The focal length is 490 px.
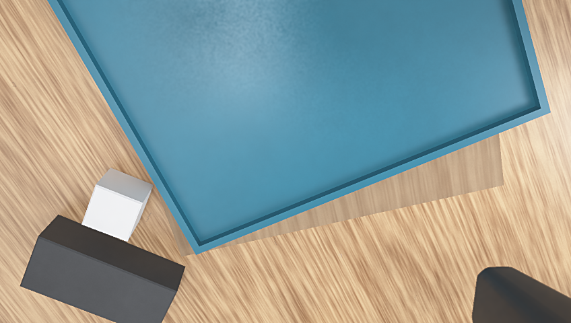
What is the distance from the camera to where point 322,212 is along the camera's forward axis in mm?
387

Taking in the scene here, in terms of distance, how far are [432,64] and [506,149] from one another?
9.0 centimetres

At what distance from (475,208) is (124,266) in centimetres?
27.3

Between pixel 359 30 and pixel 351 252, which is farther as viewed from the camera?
pixel 351 252

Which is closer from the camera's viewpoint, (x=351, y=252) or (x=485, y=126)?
(x=485, y=126)

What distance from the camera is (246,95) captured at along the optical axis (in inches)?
13.78

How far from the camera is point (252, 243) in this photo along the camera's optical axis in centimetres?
39.7

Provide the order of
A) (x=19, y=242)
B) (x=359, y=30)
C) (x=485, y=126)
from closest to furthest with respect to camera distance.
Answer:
(x=359, y=30) → (x=485, y=126) → (x=19, y=242)

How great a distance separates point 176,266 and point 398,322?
195 mm

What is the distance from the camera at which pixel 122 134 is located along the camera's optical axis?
0.363 m

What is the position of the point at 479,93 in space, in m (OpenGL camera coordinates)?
(0.138, 0.049, -0.351)

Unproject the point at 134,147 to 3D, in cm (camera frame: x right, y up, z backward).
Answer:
(-10.9, 1.0, -35.5)

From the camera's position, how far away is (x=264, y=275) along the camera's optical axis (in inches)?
16.03

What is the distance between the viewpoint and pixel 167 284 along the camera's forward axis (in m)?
0.372

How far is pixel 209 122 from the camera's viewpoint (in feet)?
1.171

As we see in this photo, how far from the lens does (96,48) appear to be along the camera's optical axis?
0.338m

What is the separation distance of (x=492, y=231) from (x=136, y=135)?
0.286 metres
